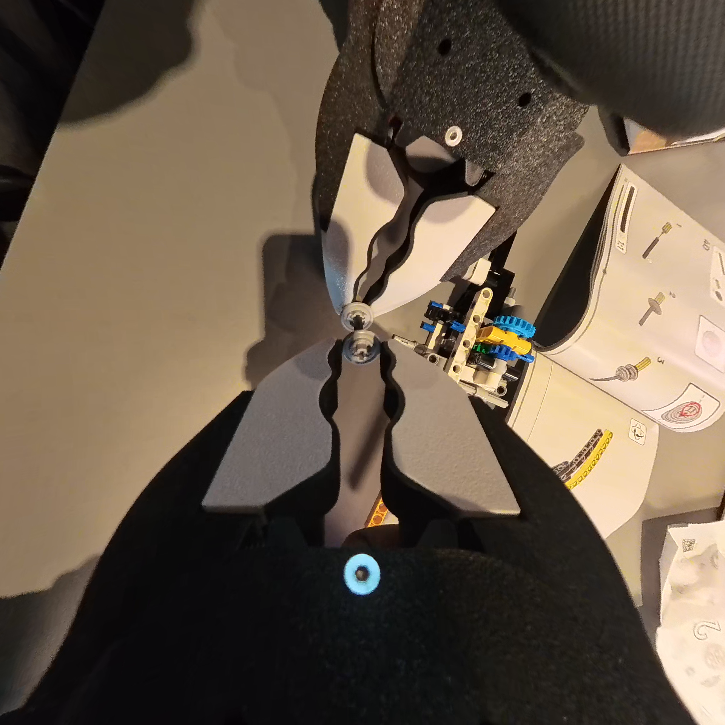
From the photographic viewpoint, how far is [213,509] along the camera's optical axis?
0.06 metres

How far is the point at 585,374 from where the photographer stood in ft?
0.70

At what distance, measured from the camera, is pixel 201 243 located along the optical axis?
0.19 metres

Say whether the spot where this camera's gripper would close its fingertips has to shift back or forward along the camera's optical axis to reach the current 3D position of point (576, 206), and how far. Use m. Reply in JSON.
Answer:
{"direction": "forward", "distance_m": 0.086}

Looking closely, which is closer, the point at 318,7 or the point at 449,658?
the point at 449,658

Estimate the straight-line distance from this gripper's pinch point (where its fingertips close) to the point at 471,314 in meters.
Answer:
0.08

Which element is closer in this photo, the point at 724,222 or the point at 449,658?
the point at 449,658

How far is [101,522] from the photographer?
0.19 m

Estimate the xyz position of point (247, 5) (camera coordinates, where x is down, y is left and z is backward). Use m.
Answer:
(-0.222, 0.072, -0.190)

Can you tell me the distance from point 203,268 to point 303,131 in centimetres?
11.0

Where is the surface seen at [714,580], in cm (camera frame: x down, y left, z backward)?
(17.7, -28.6, -24.7)

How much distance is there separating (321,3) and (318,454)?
0.28 meters

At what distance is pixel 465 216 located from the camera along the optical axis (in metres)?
0.13

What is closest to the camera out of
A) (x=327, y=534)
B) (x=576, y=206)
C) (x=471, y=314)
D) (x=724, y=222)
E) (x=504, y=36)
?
(x=504, y=36)

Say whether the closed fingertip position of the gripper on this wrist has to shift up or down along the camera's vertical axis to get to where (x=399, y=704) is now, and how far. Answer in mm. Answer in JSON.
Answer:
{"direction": "down", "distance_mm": 51}

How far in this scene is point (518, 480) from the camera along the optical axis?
0.230 feet

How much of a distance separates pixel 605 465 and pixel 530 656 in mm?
239

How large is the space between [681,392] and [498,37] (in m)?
0.24

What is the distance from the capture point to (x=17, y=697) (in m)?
0.18

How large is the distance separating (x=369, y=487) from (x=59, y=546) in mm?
192

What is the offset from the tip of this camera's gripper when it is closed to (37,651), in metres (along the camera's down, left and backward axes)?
(0.183, 0.195, -0.039)

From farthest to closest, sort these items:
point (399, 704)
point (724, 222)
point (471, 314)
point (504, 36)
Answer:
point (724, 222)
point (471, 314)
point (504, 36)
point (399, 704)

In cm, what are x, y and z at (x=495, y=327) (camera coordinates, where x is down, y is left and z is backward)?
(-1.9, -7.3, -16.7)

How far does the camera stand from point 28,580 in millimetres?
182

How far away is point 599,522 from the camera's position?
23.0cm

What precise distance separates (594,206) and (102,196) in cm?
33.7

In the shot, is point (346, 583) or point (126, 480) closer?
point (346, 583)
